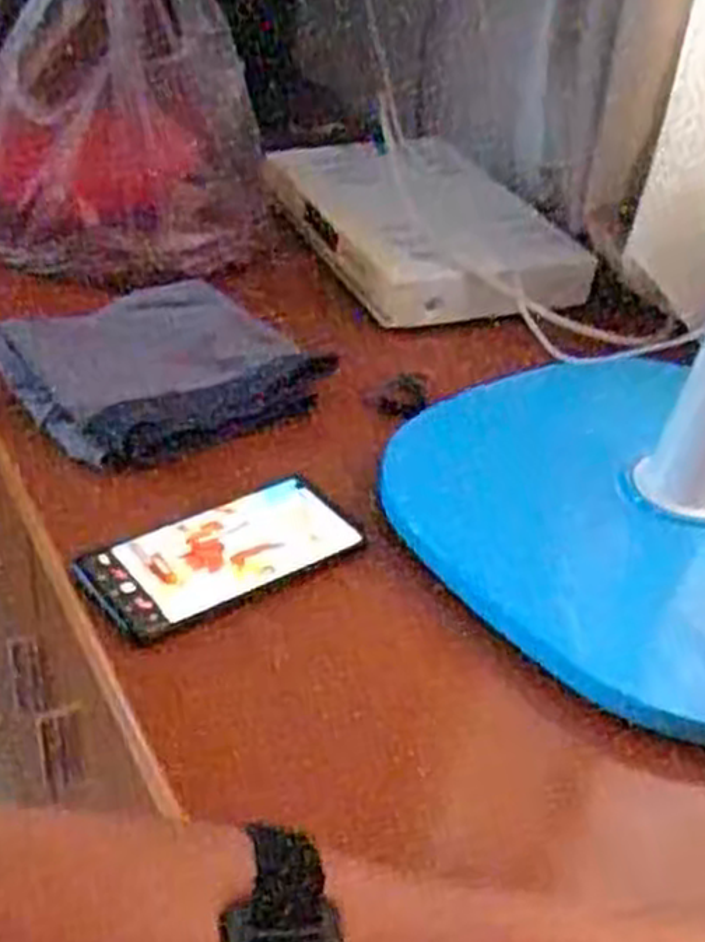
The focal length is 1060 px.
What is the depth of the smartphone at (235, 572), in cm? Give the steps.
Edge pixels: (96, 610), (342, 515)
Real span across the view ~ 15.1 cm
Apparent span = sqrt((342 - 96)**2 + (610 - 515)**2) = 264 px
Depth = focal length * real span / apparent span = 1060 * 15.1 / 264 = 60.6 cm
